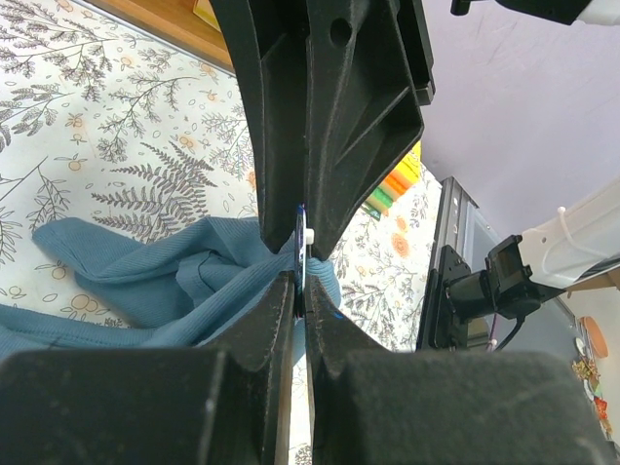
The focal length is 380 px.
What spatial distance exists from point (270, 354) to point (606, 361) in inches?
113.13

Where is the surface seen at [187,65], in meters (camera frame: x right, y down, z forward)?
(-0.134, -0.183, 0.416)

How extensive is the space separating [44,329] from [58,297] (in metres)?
0.031

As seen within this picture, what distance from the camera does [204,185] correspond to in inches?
14.38

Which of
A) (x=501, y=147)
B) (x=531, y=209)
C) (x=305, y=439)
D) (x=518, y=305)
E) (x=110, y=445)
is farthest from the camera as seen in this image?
(x=531, y=209)

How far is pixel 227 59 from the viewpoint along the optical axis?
0.445 m

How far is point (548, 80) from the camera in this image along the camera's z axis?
1.966 feet

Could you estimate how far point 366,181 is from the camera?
16.4 cm

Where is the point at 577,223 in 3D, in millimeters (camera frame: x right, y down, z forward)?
(279, -9, 400)

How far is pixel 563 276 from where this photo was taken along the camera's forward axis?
433 mm

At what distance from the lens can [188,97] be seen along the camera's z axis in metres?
0.398

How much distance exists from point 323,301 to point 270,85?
0.089m

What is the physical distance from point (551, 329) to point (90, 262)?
0.876 m

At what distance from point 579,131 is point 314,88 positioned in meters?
0.674

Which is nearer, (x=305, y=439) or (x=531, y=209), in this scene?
(x=305, y=439)

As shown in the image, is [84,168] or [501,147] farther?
[501,147]

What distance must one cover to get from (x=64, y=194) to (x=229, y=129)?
190 mm

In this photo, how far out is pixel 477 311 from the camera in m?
0.528

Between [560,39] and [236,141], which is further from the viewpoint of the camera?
[560,39]

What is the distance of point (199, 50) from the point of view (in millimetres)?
425

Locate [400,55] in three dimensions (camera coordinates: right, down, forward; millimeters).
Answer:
(35, -69, 148)

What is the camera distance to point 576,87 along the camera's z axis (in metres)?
0.592

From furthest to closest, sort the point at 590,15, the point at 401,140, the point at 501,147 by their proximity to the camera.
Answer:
the point at 501,147 > the point at 590,15 > the point at 401,140
